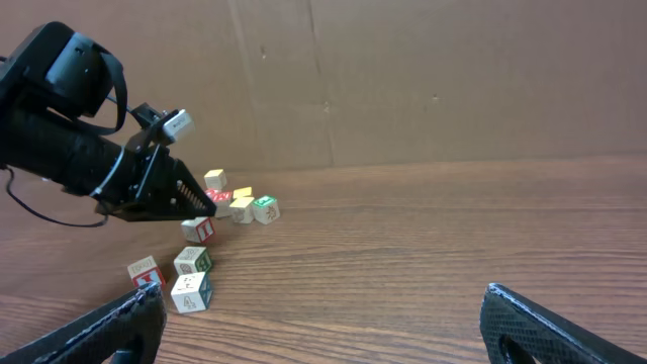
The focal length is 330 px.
- camera-to-point x=101, y=218 distance: 60.8 centimeters
- measured depth of point x=548, y=200: 43.7 centimeters
- estimated depth of point x=204, y=245: 47.4 centimeters
- depth of point x=636, y=107: 48.6 centimeters
- farther one between point x=282, y=336 and point x=181, y=272: point x=181, y=272
- point x=478, y=116 distance from viewpoint: 54.8 centimeters
